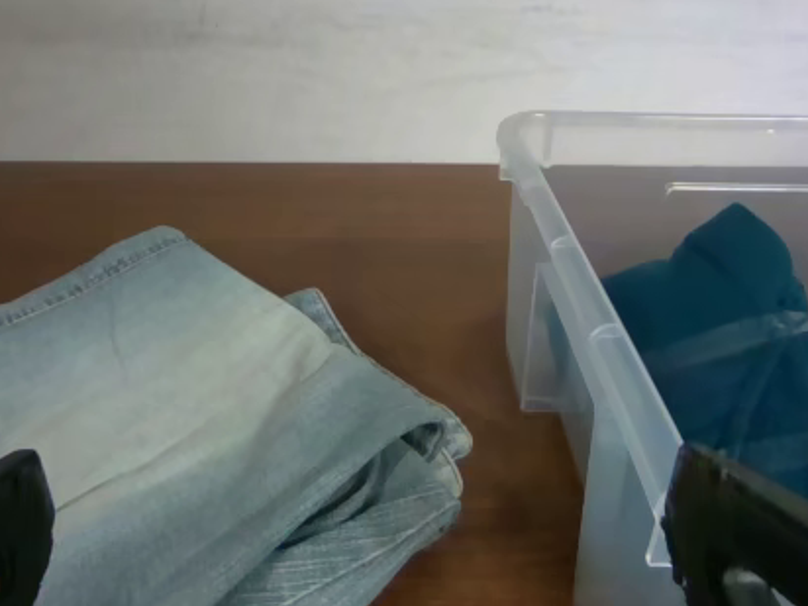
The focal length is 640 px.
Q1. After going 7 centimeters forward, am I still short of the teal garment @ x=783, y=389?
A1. yes

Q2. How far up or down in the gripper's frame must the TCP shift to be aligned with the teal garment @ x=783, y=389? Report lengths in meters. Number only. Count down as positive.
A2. 0.081

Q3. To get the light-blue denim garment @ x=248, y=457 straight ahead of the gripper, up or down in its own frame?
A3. down

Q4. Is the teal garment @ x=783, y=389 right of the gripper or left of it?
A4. right

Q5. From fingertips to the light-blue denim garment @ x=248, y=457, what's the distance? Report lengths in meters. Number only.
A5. 0.183

